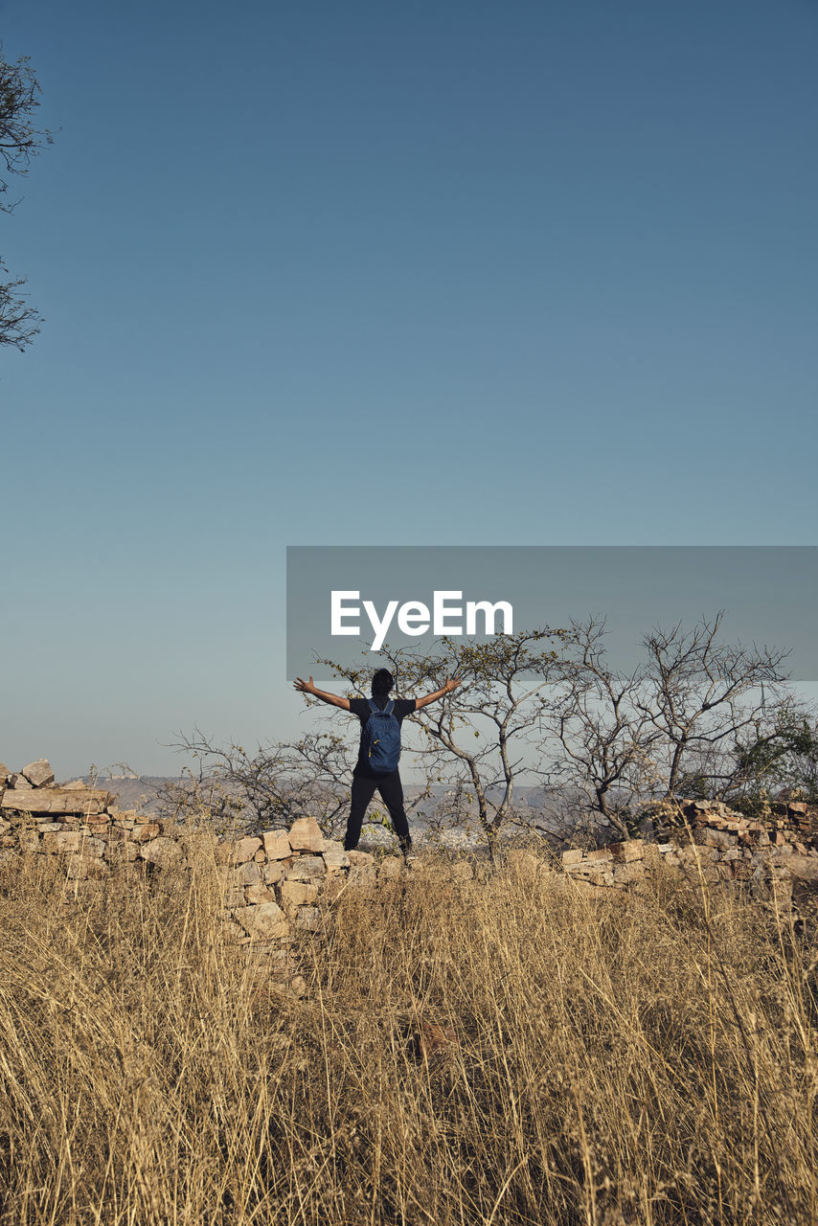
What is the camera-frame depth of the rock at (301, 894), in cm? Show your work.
Edge pixels: (279, 888), (318, 893)
True size parallel to the image plane: about 41.0 cm
Size in the image = sqrt((318 - 279)^2 + (893 - 888)^2) = 39 px
Focal length: about 730 px
Distance = focal length * true size / size in the image = 730 * 41.0 / 39 = 767.4 cm
